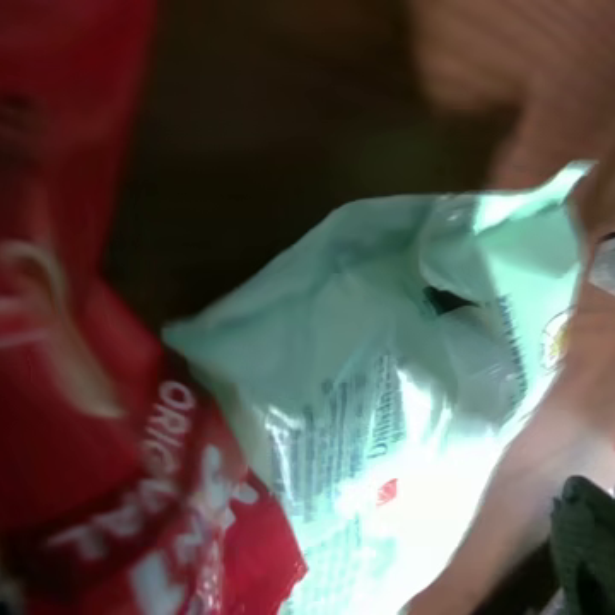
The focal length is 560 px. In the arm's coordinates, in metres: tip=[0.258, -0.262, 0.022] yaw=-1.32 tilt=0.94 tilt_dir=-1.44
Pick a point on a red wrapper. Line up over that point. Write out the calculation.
Red wrapper: pixel (17, 308)
Going straight down, the gripper lands at: (322, 472)
Error right in the picture ≈ -0.033 m
Error up in the picture ≈ 0.047 m
Picture right, in the arm's axes = (cos(yaw), sin(yaw)) = (cos(-1.32), sin(-1.32)) = (0.248, -0.969)
Picture up, in the arm's axes = (-sin(yaw), cos(yaw)) = (0.969, 0.248)
Move = error right · picture right + error up · picture up = -0.033 · (0.248, -0.969) + 0.047 · (0.969, 0.248) = (0.037, 0.044) m
Goal = tip + move = (0.258, -0.262) + (0.037, 0.044) = (0.295, -0.218) m
Distance to move = √(0.037² + 0.044²) = 0.057 m
Already lined up (within 0.02 m)? 0.057 ≥ 0.02, so no
